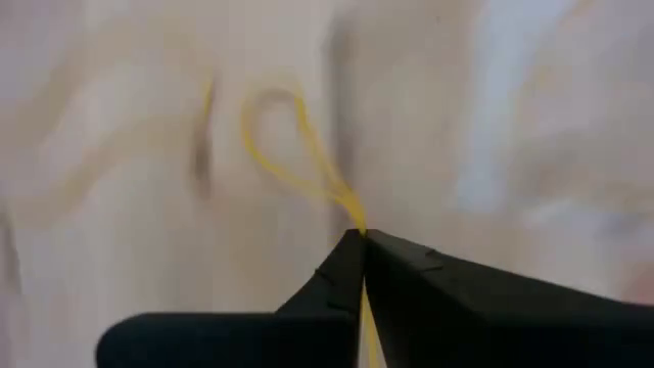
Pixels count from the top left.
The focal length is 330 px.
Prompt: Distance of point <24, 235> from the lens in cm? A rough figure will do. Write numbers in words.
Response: Eleven centimetres

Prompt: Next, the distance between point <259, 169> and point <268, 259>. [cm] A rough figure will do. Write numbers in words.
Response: Three centimetres

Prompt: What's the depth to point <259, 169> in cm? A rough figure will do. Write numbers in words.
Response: Twelve centimetres

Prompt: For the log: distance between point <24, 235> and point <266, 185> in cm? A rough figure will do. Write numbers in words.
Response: Eight centimetres

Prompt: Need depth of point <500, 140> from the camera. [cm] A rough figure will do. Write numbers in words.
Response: Thirteen centimetres

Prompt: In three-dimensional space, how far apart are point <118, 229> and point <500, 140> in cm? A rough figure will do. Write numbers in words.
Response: Fifteen centimetres

